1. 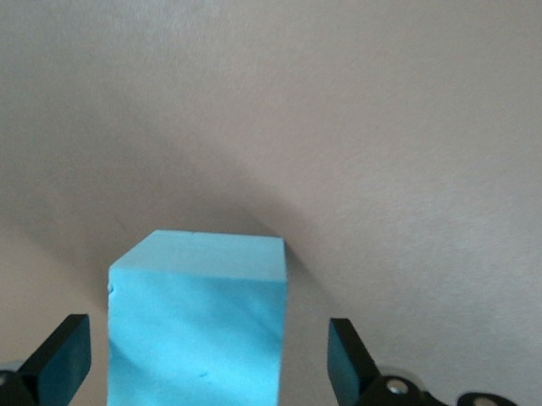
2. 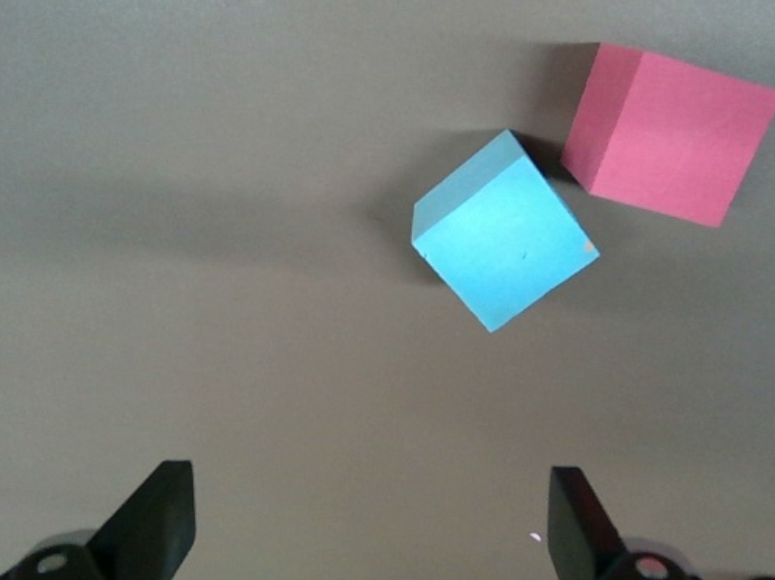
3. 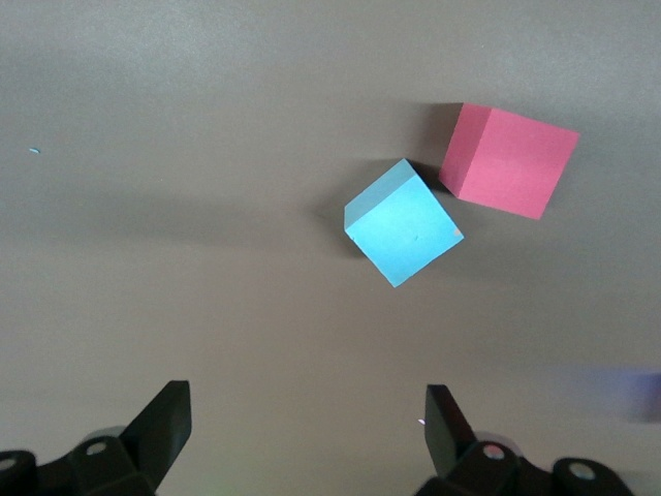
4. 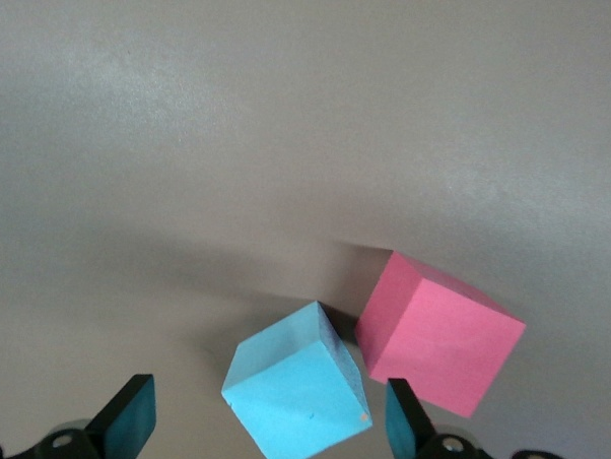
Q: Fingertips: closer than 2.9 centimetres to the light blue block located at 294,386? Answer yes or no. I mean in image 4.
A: no
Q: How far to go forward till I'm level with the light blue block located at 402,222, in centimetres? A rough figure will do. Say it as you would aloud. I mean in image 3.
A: twelve centimetres
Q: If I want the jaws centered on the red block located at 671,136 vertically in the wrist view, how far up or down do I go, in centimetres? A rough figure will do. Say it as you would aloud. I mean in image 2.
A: up: eleven centimetres
